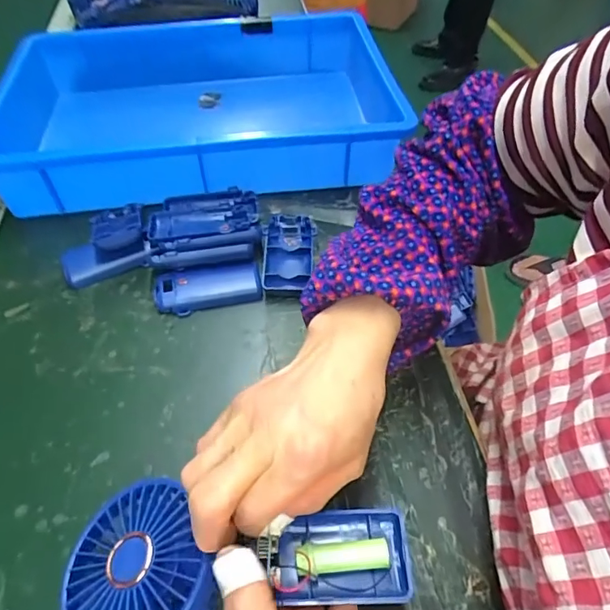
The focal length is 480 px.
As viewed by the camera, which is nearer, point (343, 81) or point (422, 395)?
point (422, 395)

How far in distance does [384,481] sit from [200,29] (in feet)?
1.981

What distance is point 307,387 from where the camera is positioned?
24.6 centimetres

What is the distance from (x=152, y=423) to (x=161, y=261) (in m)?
0.140

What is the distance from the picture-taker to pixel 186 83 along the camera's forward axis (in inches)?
26.13

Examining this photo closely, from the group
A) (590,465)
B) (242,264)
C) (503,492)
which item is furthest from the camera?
(242,264)

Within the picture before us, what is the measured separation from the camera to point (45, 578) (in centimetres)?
29.2

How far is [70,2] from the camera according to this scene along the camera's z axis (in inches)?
30.54

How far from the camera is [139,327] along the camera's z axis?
412 mm

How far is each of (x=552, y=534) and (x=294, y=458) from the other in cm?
11.4

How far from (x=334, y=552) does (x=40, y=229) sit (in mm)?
430

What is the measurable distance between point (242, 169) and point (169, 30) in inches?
11.40

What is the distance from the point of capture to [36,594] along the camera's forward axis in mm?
287

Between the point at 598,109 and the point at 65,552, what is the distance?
40.3cm

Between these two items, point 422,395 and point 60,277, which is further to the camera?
point 60,277

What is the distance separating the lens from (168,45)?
63.1 centimetres

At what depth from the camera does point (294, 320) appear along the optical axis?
0.414 metres

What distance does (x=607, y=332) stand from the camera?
21.7 centimetres

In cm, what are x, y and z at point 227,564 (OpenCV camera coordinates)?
(-3.5, 11.7, 21.6)

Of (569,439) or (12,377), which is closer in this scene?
(569,439)

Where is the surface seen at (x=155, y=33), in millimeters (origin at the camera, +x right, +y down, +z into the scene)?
(-195, -354, 625)

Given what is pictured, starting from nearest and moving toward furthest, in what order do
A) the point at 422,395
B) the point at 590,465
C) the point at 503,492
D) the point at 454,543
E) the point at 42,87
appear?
1. the point at 590,465
2. the point at 503,492
3. the point at 454,543
4. the point at 422,395
5. the point at 42,87

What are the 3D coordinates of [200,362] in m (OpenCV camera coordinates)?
(-0.085, 0.048, 0.393)
